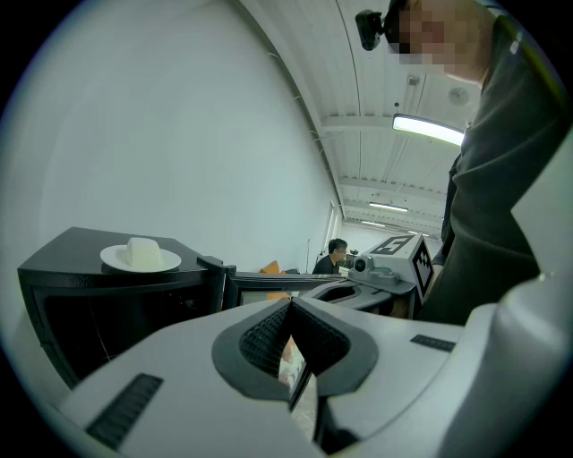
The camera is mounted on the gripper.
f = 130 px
1. Could you estimate how far the spot at pixel [325, 208] is from the camera? Tell me briefly.
Maybe 271 centimetres.
2. Camera-wise, the spot at pixel [236, 236] or the spot at pixel [224, 157], which is closer? Tell me briefly.
The spot at pixel [224, 157].
3. Straight-line distance, the spot at pixel [267, 141] to the spot at pixel [224, 157]? Tell me briefly.
About 46 centimetres.
4. Work out how far the spot at pixel [221, 247] is from the camera's viewpoint. Tell me briefly.
About 85 centimetres from the camera.
5. What distance separates the spot at pixel [314, 193] from the camera? Answer in a sentence.
I'd estimate 206 centimetres.
6. How much is the distance from the spot at pixel [314, 193] to the spot at pixel [221, 247]? Answer in a sentence.
My estimate is 164 centimetres.
7. What's the depth to the spot at pixel [257, 149]? Tell me briefly.
About 93 centimetres from the camera.
8. how far away is the spot at pixel [267, 141] from the camera in this shot
Tell me briefly.
100 centimetres from the camera.
